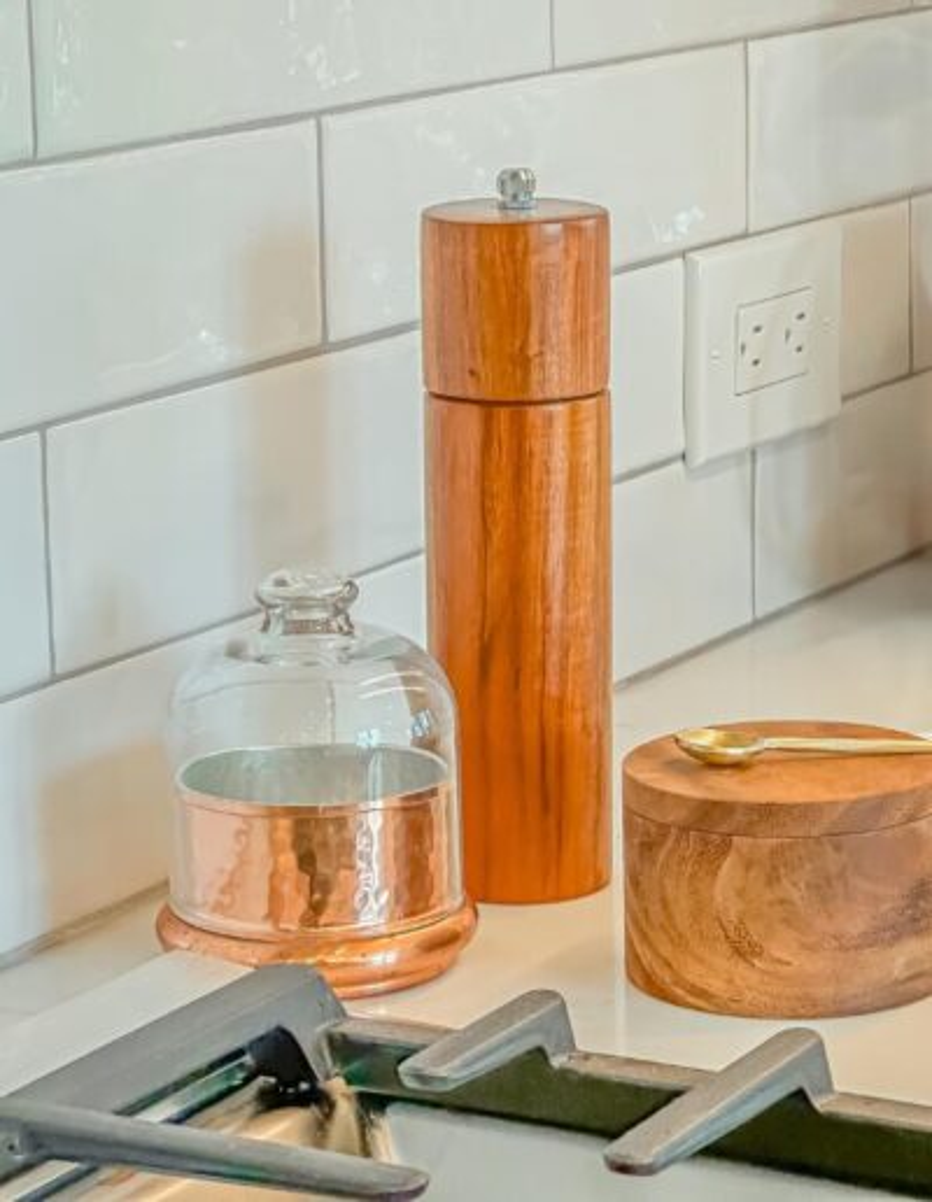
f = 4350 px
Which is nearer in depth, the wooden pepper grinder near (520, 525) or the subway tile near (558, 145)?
the wooden pepper grinder
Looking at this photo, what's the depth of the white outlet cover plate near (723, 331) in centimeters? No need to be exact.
150 cm
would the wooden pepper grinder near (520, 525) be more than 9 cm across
no
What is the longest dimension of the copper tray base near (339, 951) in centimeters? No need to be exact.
8 cm
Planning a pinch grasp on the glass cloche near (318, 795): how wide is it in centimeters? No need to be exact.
8 cm
